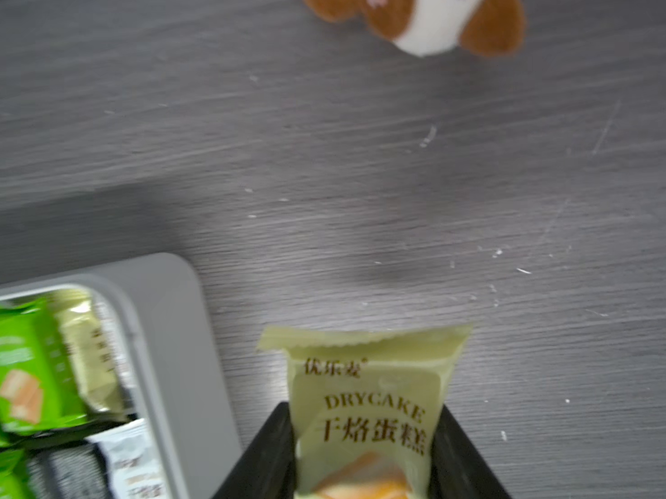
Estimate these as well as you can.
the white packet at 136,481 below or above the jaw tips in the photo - below
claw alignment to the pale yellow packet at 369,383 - 0.0 inches to the left; 1.1 inches up
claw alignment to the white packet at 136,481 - 5.4 inches to the left; 4.2 inches down
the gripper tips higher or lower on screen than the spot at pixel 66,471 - higher
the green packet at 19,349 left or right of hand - left
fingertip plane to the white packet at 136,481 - 1.4 inches
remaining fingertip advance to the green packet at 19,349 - 2.4 inches
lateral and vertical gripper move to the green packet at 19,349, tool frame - 7.6 inches to the left; 1.4 inches down
